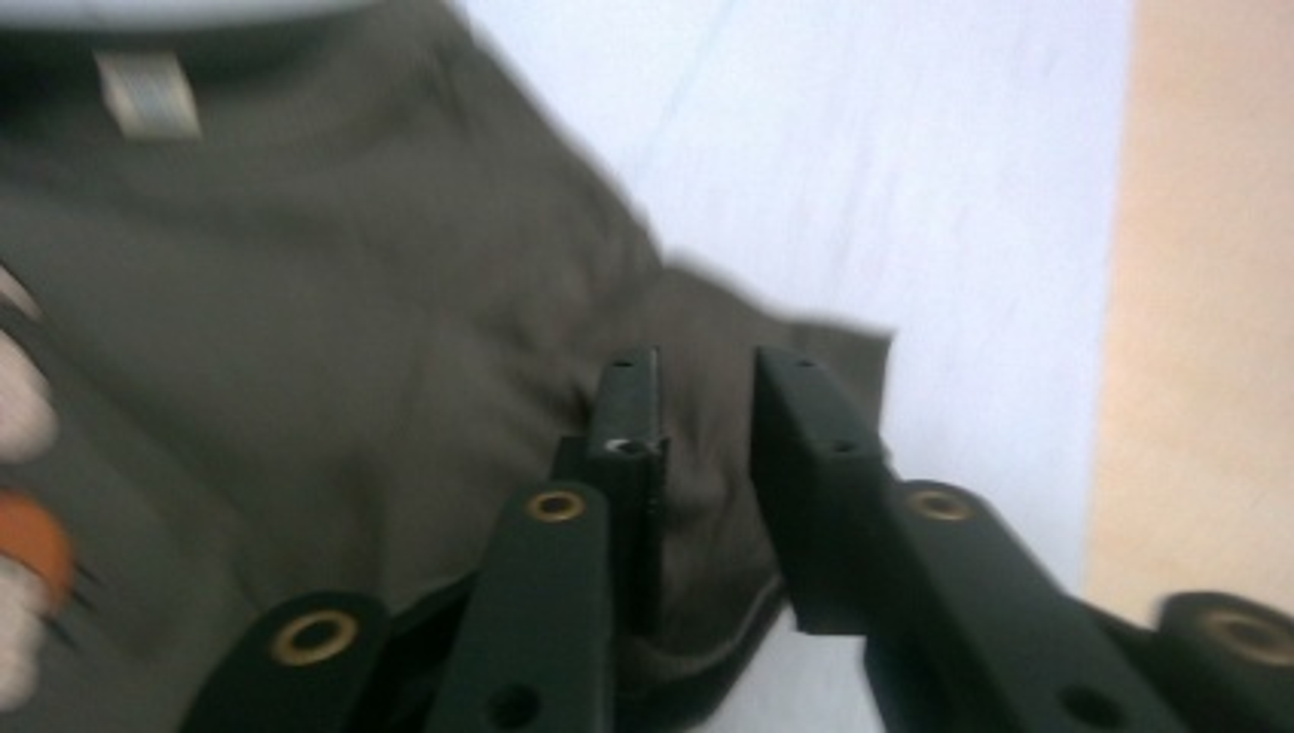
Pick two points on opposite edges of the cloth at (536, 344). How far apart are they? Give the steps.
True size ≈ 15.1 cm
Endpoints: (51, 382), (815, 323)
Apparent size = √((815 − 51)² + (382 − 323)²) = 766 px
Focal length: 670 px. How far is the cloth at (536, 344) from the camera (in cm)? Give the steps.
Distance = focal length × true size / apparent size = 670 × 15.1 / 766 = 13.2 cm
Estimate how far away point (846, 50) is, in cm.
20.2
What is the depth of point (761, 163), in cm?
17.8
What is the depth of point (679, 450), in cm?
12.7
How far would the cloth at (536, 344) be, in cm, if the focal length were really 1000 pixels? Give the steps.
Distance = focal length × true size / apparent size = 1000 × 15.1 / 766 = 19.7 cm
